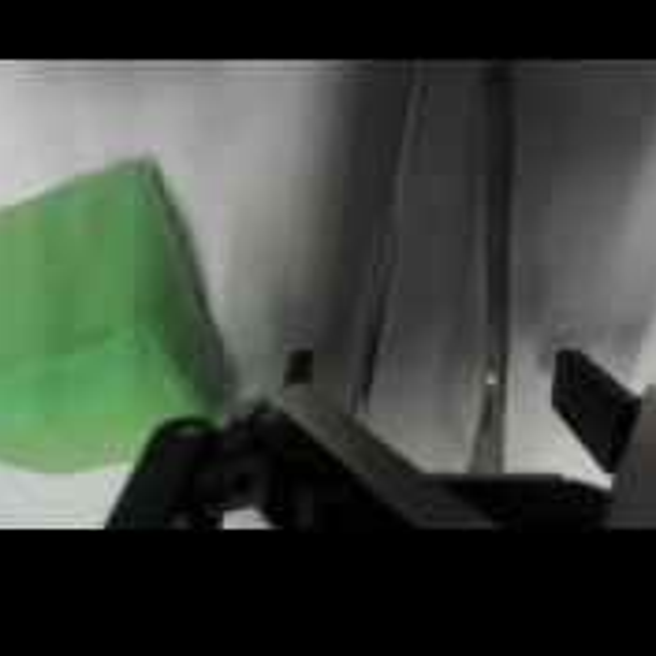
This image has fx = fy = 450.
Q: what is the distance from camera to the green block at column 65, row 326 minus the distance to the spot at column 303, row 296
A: -1.3 inches
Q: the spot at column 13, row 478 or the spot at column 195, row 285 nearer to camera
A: the spot at column 195, row 285
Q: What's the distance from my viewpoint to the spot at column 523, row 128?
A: 5.7 inches
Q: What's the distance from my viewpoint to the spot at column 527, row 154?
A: 5.8 inches
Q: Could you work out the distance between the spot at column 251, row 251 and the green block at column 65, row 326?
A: 2.4 inches
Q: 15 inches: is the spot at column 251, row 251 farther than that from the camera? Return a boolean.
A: false
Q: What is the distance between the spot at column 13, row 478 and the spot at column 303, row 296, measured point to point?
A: 5.9 inches
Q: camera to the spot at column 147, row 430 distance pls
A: 5.7 inches
